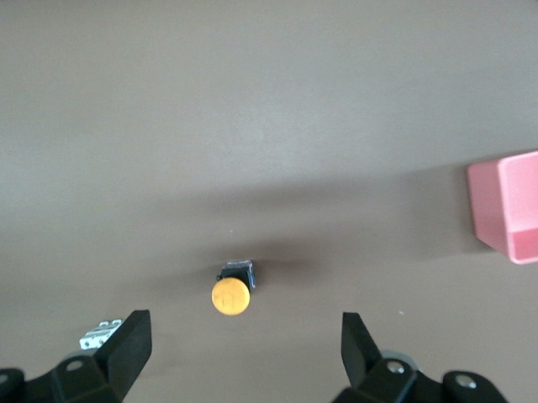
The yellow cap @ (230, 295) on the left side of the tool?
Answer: yes
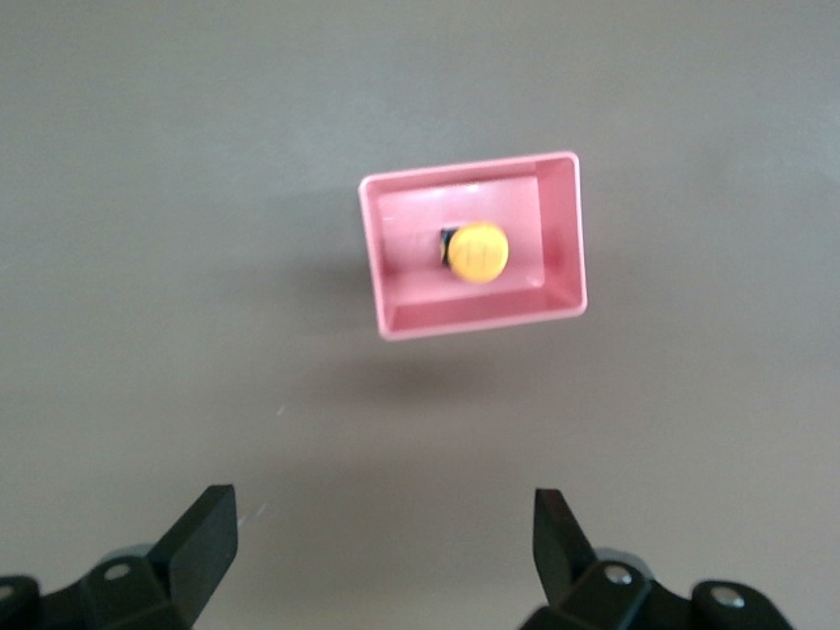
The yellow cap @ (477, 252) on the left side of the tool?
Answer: no
